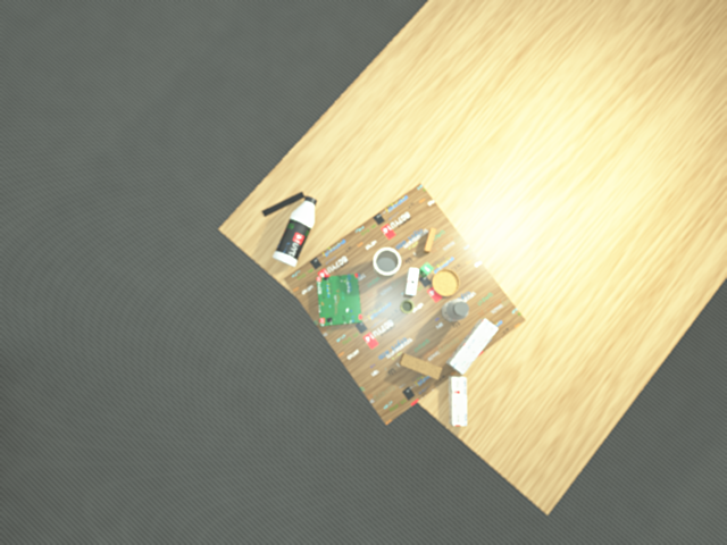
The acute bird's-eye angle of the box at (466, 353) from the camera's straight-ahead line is 41 deg.
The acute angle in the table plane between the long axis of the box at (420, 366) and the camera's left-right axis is 21 deg.
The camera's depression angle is 82 deg.
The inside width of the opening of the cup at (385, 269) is 5.0cm.
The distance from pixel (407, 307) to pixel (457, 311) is 14.6cm.
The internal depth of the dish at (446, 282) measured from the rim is 0.9cm.
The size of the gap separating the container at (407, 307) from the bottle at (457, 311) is 6.5cm.
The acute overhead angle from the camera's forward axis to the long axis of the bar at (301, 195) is 65 deg.
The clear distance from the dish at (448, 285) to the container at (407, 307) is 6.2cm.
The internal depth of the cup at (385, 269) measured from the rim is 8.6cm.
